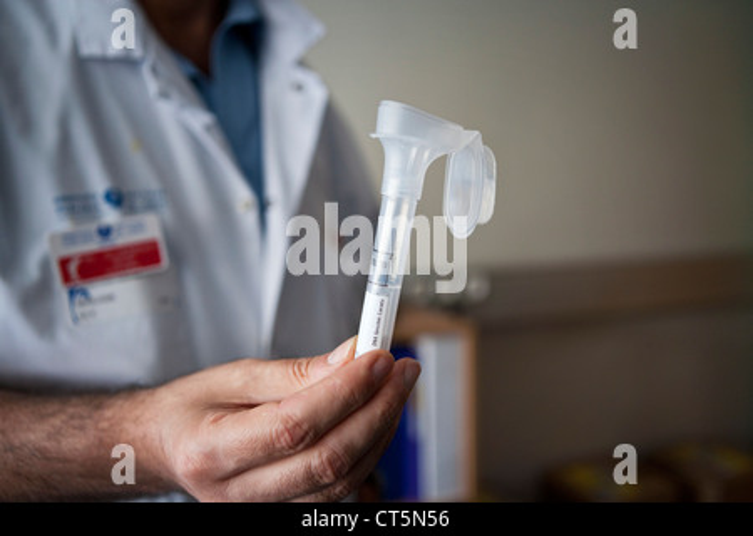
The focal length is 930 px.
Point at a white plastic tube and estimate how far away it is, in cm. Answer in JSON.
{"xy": [405, 195], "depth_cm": 41.9}
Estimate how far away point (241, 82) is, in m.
0.639
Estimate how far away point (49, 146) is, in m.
0.520
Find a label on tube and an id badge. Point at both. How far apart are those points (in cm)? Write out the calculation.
Label on tube: at (372, 322), depth ≈ 40.9 cm
Id badge: at (112, 270), depth ≈ 52.8 cm
Offset in the image plane ≈ 14.9 cm
Depth offset = 52.8 − 40.9 = 11.9 cm
Distance = √(offset in the image plane² + depth offset²) = √(14.9² + 11.9²) = 19.1 cm
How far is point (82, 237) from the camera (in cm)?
52.2
